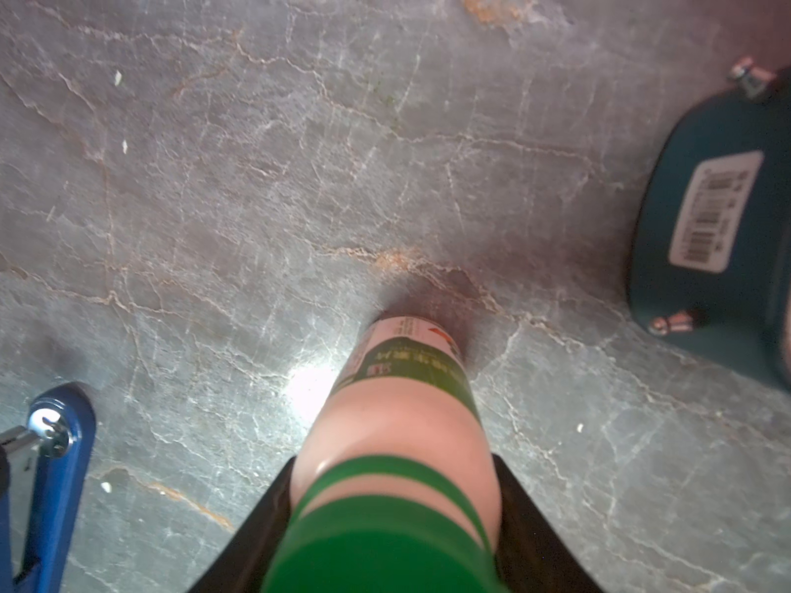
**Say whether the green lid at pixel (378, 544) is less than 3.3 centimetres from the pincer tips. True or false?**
False.

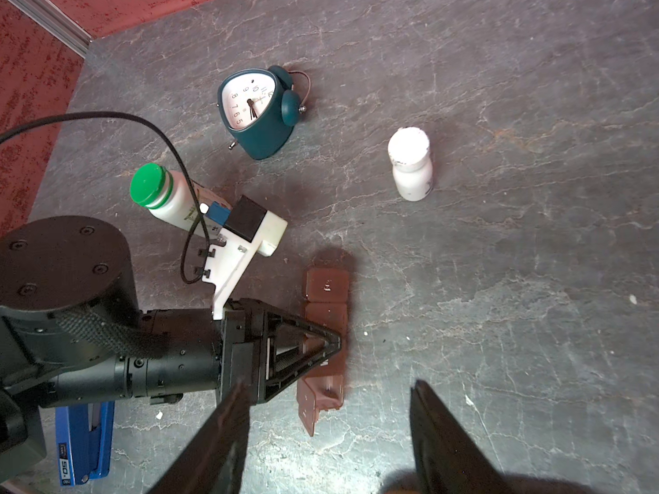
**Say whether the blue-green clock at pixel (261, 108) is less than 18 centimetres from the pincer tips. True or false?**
False.

